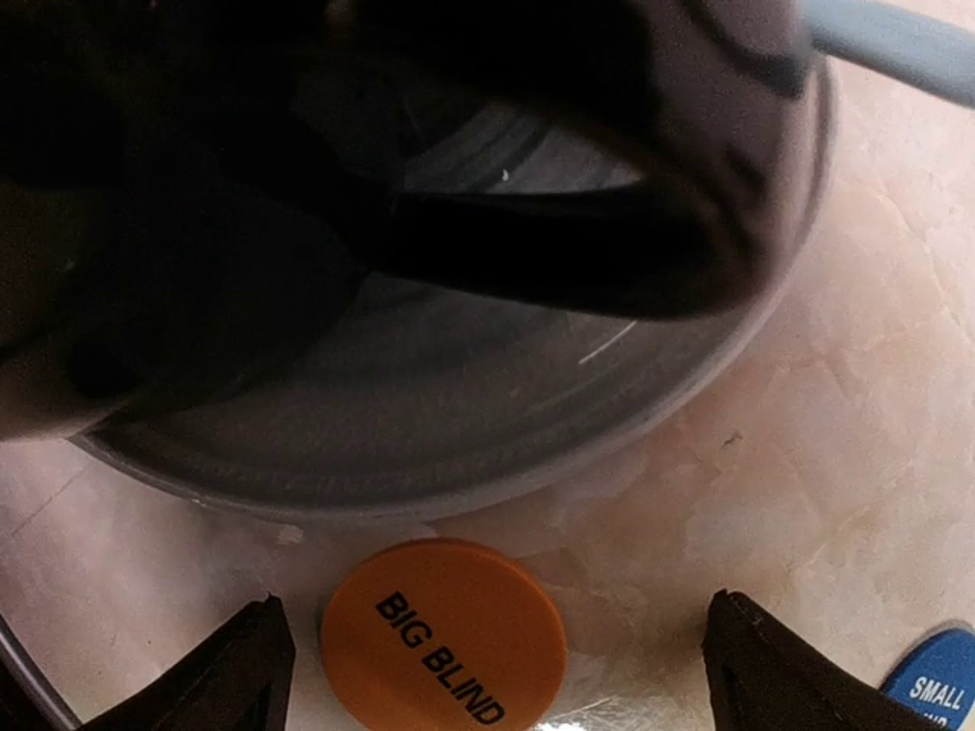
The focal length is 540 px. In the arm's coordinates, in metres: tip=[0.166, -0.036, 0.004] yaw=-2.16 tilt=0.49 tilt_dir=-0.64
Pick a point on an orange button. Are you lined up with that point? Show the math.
Orange button: pixel (445, 638)
Spot straight below the gripper: (495, 632)
Gap right in the image: about -0.010 m
Gap up in the image: about -0.001 m
Image right, in the arm's axes = (cos(yaw), sin(yaw)) = (cos(-2.16), sin(-2.16)) = (-0.556, -0.831)
Image up, in the arm's axes = (-sin(yaw), cos(yaw)) = (0.831, -0.556)
Move = gap right * image right + gap up * image up = -0.010 * (-0.556, -0.831) + (-0.001) * (0.831, -0.556) = (0.005, 0.009) m
Goal = tip + move = (0.166, -0.036) + (0.005, 0.009) = (0.171, -0.027) m
Length of the move = sqrt(0.005^2 + 0.009^2) = 0.010 m
Lined up (within 0.02 m)? 0.010 < 0.02, so yes
